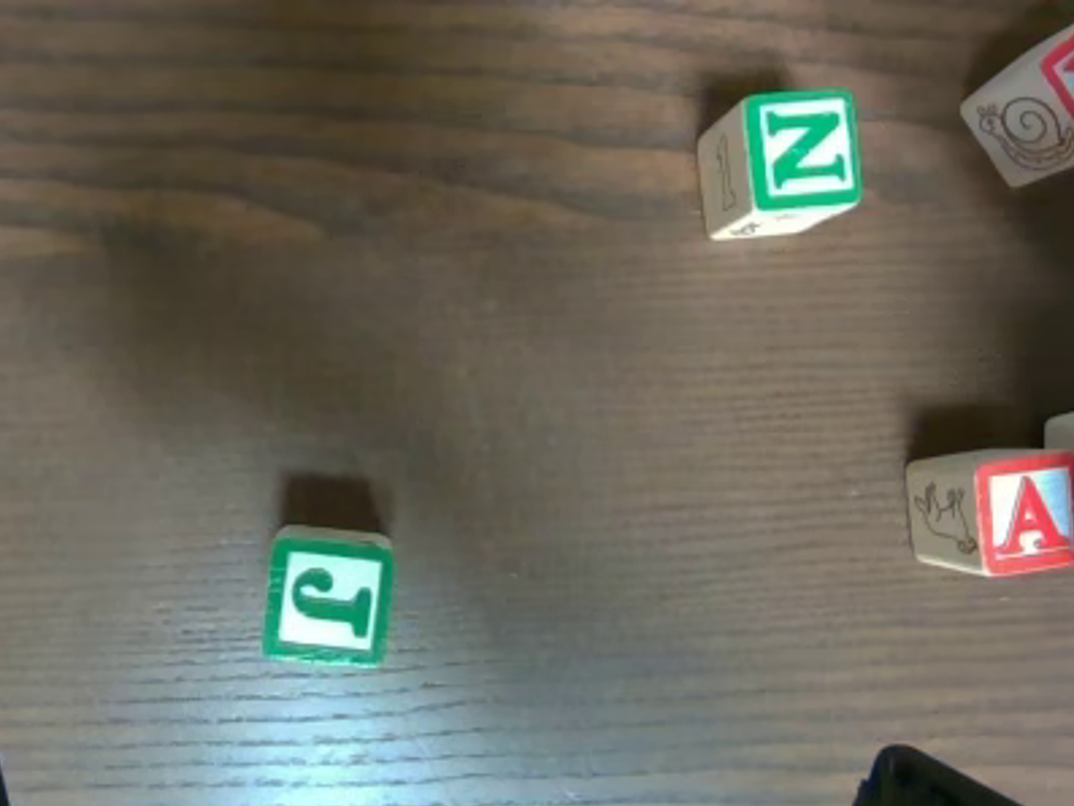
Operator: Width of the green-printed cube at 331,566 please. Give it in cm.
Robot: Probably around 3.0cm.
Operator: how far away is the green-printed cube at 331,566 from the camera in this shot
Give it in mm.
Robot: Roughly 212mm.
